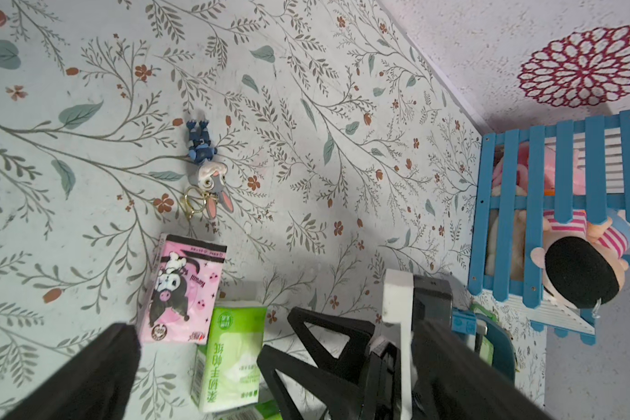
Query: the pink pack broader than 3 cm
[a] No
[b] Yes
Result: [b]
Query: So how far away from us is the rabbit keychain in this picture?
[a] 69 cm
[b] 42 cm
[c] 113 cm
[d] 26 cm
Result: [d]
Query: What depth does the camera see the pink pack at?
[a] 37 cm
[b] 24 cm
[c] 15 cm
Result: [b]
